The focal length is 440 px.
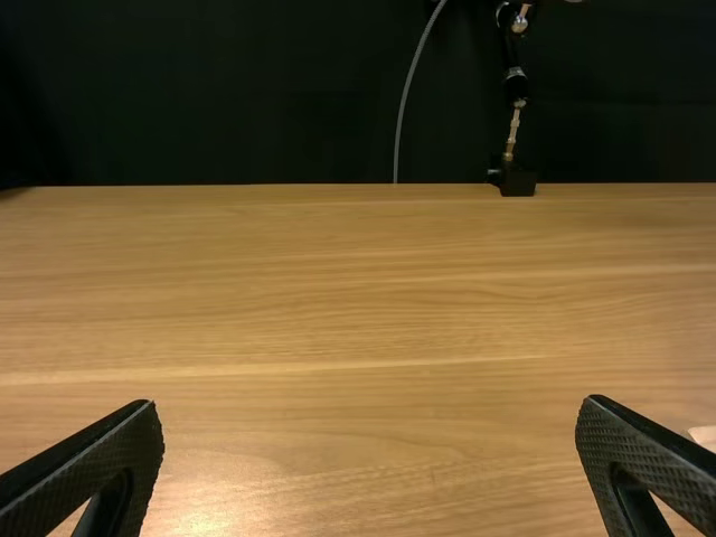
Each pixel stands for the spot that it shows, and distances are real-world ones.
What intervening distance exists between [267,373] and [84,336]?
0.486 ft

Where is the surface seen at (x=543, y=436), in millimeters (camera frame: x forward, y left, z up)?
(264, -110, -104)

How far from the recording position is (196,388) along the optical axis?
0.945 feet

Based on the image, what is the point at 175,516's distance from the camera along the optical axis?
0.217 m

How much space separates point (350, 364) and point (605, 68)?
0.641 metres

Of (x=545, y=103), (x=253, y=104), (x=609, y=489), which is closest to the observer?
(x=609, y=489)

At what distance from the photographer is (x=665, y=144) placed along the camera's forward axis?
2.416ft

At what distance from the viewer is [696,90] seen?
692mm

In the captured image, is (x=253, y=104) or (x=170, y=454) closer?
(x=170, y=454)

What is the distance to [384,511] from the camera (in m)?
0.222

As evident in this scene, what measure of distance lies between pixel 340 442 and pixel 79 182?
634 millimetres

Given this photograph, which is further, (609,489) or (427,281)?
(427,281)

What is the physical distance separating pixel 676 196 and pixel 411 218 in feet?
1.308

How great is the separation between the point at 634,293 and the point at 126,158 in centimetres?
68.5

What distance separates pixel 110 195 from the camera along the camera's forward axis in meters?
0.555

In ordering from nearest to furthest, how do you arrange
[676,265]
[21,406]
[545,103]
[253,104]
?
[21,406], [676,265], [253,104], [545,103]

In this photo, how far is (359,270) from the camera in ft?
1.379

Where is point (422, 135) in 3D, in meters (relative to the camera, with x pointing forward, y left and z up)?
(0.685, -0.095, 0.204)

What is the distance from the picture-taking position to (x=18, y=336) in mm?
326

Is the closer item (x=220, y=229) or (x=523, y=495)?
(x=523, y=495)

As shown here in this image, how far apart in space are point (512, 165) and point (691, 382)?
14.45 inches

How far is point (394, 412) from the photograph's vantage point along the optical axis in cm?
27.7

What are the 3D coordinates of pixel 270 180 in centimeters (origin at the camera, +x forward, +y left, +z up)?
(69.8, 14.6, 13.7)
